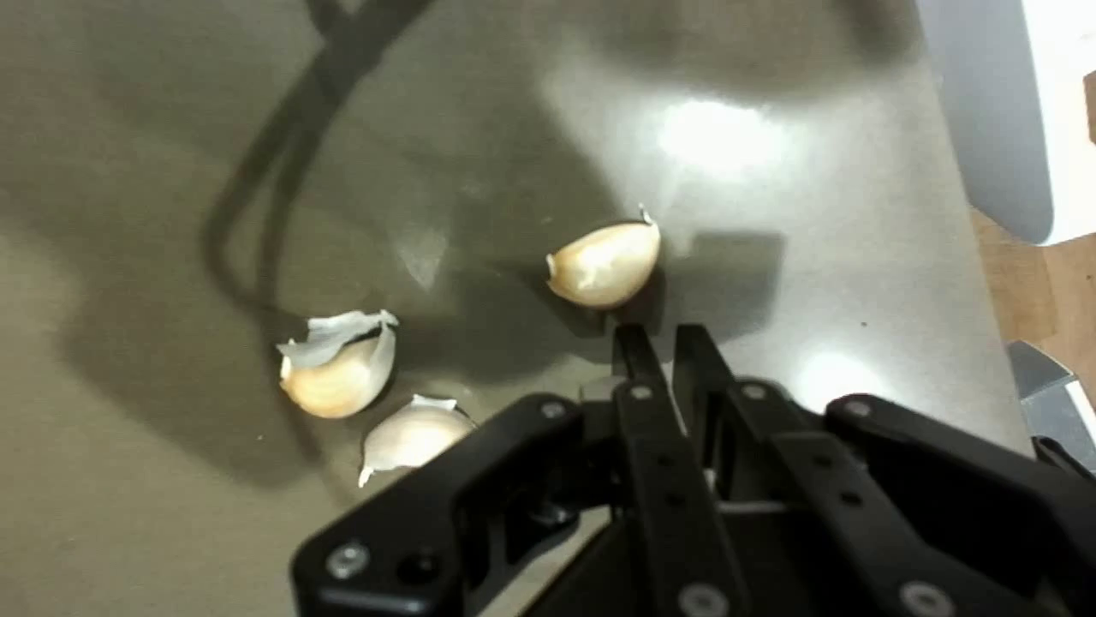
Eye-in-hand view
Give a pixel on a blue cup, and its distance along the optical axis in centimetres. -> This image doesn't seem to have a blue cup in it.
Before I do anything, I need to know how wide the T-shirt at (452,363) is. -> No T-shirt in view, so I can't say.
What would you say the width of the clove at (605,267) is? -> 2.2 cm
